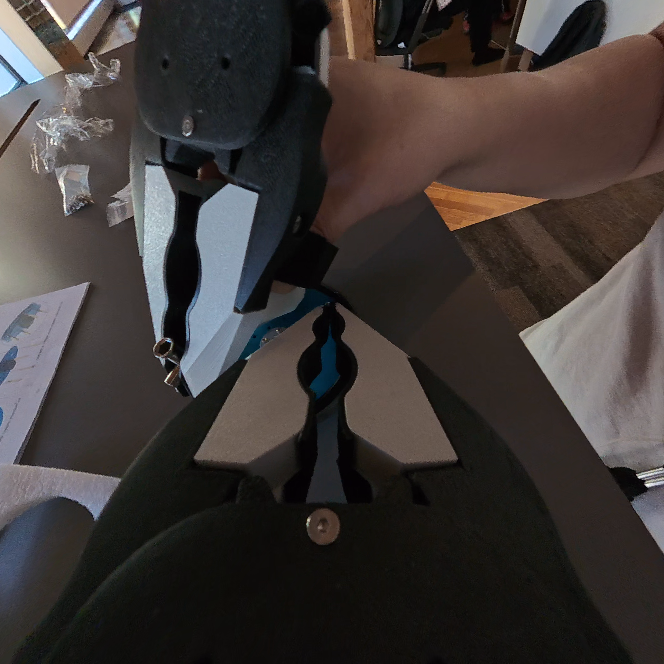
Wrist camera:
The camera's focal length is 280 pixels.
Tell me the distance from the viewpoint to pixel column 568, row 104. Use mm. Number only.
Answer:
153
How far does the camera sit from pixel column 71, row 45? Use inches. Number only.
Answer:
156.4
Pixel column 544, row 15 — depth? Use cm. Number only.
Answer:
209.0
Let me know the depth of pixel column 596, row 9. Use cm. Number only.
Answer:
173.4
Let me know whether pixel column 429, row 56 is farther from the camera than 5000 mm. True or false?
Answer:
false
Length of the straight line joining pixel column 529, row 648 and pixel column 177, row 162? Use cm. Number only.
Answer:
15.4
